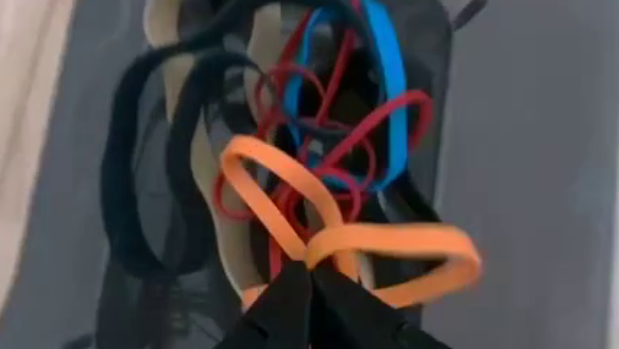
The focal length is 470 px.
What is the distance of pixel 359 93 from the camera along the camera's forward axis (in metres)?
0.166

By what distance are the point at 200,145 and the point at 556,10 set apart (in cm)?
15.9

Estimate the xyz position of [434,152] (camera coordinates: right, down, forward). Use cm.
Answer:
(4.8, -0.8, 19.0)

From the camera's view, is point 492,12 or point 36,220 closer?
point 36,220

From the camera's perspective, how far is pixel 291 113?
0.158m

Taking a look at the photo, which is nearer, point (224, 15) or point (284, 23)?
point (224, 15)

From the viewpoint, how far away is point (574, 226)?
0.194 m

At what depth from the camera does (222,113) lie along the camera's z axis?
0.173 m

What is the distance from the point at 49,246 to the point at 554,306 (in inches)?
7.64

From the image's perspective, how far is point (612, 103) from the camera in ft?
0.672

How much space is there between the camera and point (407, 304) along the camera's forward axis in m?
0.126

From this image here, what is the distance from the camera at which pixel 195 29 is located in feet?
0.579

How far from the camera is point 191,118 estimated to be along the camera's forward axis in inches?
6.04

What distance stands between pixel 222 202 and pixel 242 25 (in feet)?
0.201

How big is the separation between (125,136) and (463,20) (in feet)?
0.465

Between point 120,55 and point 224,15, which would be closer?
point 224,15

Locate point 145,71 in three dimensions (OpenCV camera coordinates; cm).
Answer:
(-5.6, -3.5, 15.6)

